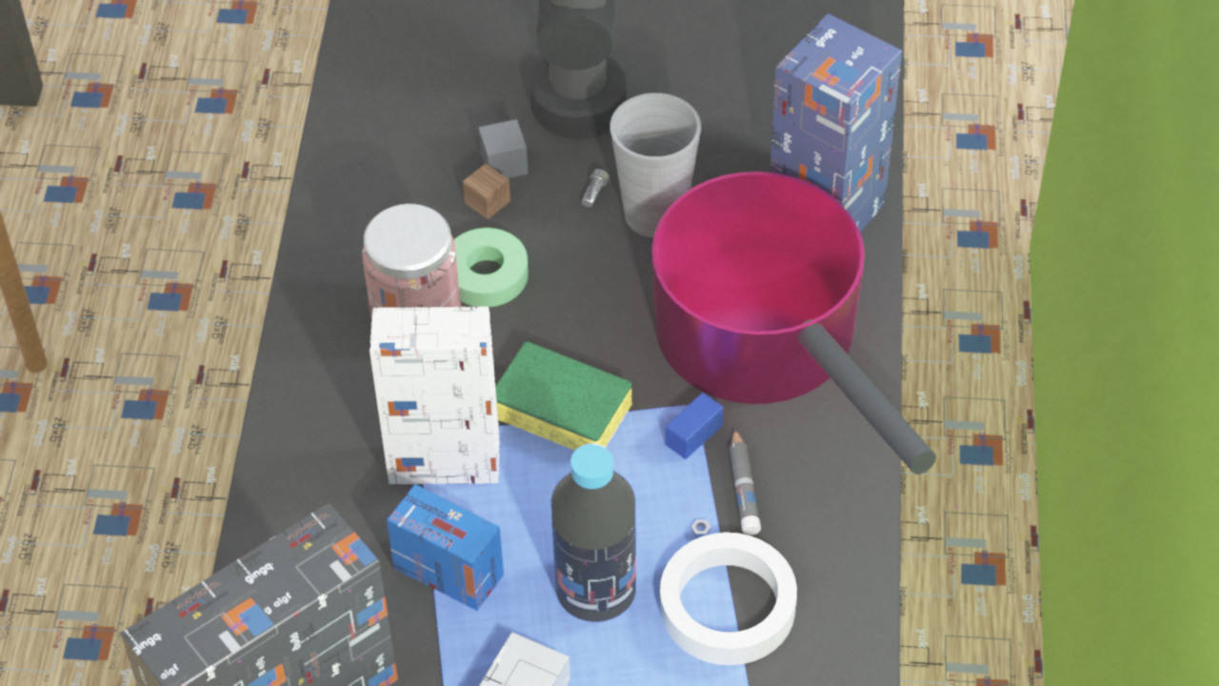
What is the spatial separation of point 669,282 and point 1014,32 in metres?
1.641

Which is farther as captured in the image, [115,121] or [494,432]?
[115,121]

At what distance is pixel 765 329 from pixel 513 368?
0.216 metres

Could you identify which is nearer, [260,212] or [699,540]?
[699,540]

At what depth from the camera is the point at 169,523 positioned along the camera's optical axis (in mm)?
3116

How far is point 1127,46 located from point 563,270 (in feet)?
2.408

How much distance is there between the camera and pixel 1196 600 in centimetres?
199.8

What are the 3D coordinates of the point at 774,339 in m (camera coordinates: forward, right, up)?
(1.980, 0.130, 0.003)

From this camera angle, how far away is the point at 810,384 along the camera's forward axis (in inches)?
80.67

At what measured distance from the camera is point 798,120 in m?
2.050

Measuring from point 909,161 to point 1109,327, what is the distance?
937mm

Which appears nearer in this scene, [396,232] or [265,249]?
[396,232]

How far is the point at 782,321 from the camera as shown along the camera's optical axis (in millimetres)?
2097

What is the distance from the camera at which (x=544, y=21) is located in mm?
2134

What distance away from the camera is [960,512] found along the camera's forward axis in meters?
3.112

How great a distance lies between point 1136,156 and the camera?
244.4 cm

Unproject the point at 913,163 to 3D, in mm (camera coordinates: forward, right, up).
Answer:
(3466, 417, 246)
